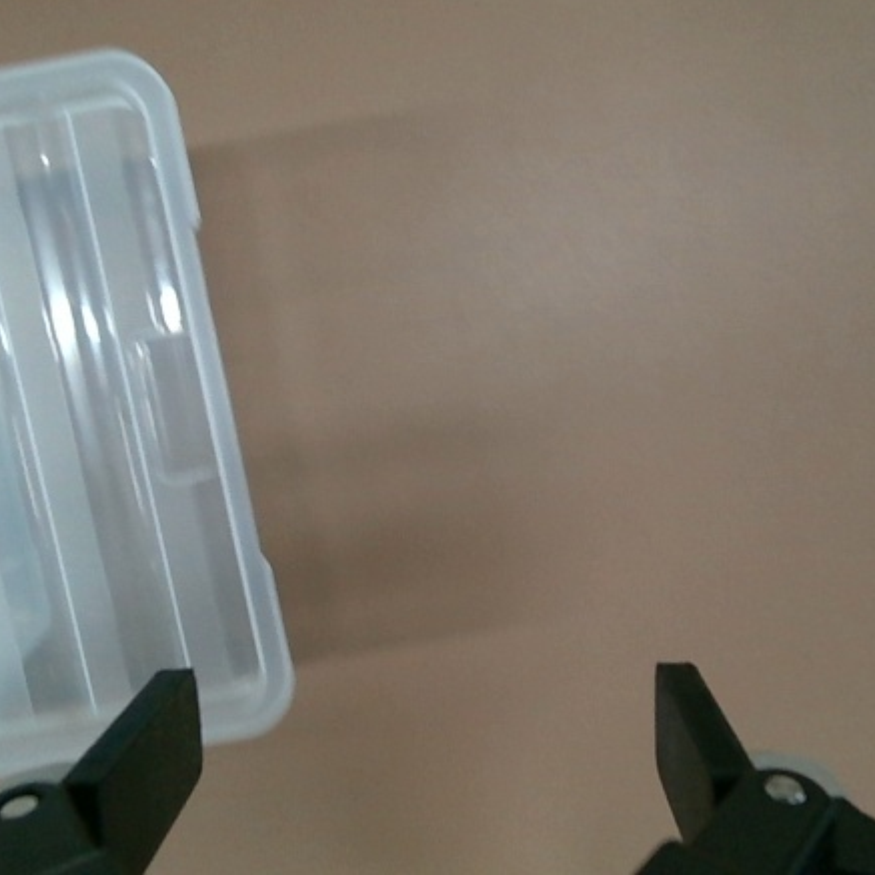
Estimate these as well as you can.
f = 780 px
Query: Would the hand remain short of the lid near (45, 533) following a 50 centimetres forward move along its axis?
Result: nope
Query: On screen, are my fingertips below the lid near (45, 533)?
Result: Yep.
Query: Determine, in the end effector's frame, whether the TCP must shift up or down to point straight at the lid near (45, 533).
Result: Move down.
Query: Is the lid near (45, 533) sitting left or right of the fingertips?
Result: That's left.
